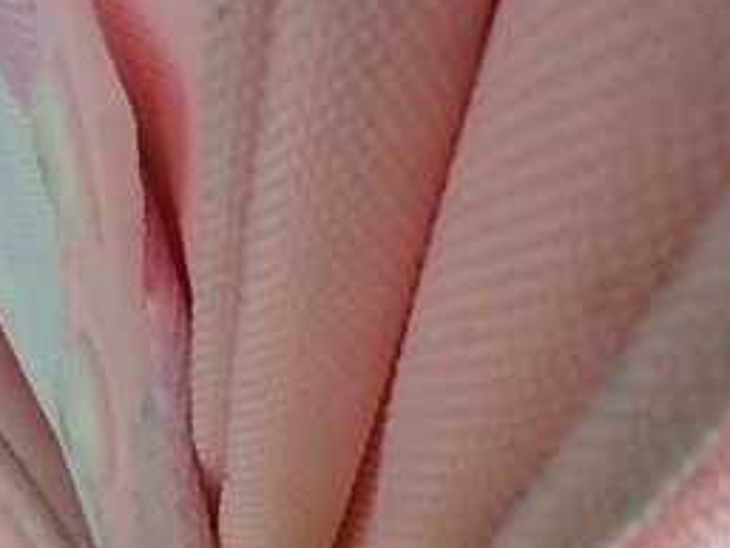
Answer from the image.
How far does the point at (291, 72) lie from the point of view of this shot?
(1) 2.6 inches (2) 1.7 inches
(1)
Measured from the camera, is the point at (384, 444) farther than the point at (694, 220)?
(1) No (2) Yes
(2)
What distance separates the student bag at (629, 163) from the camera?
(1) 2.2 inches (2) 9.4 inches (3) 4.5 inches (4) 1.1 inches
(1)
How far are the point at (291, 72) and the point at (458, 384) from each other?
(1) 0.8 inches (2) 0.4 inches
(1)
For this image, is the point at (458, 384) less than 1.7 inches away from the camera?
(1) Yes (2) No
(2)
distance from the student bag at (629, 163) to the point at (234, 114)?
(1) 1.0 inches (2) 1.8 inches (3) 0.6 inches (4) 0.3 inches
(1)
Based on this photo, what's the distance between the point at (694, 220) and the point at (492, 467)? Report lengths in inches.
0.8 inches
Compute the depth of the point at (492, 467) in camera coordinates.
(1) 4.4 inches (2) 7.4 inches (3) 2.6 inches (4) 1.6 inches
(3)
